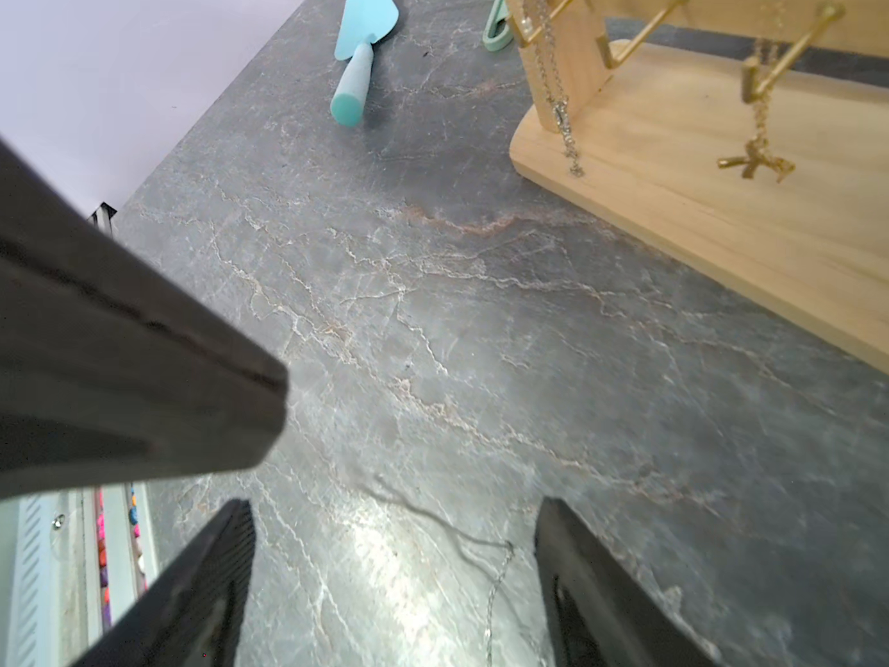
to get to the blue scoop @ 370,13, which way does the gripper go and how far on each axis 2.2 cm left, 11.8 cm up and 41.8 cm forward.
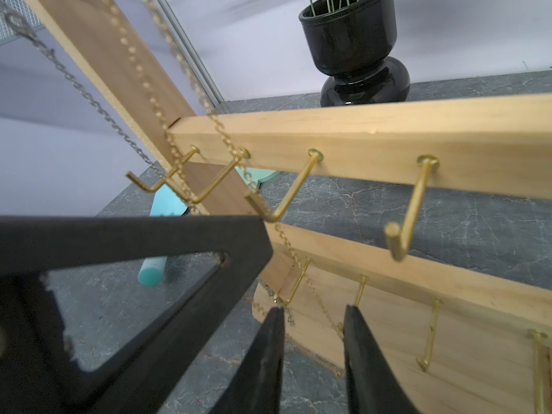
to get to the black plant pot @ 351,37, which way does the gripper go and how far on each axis 3.1 cm right, 8.8 cm up and 17.7 cm forward.
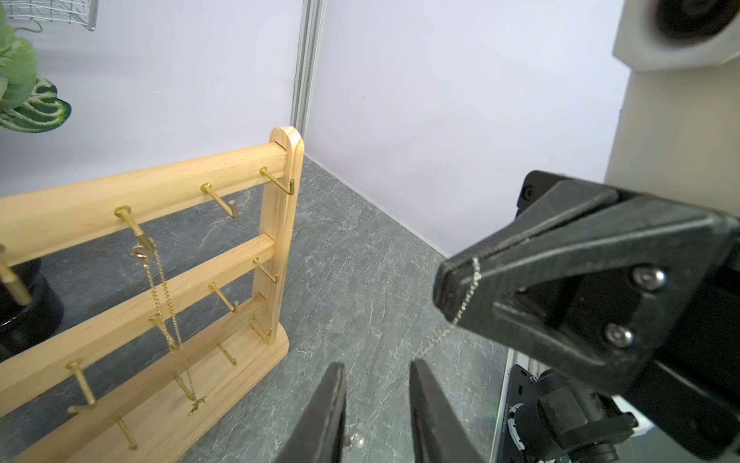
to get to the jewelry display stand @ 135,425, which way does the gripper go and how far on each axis 23.6 cm left, 19.1 cm down and 8.5 cm forward.
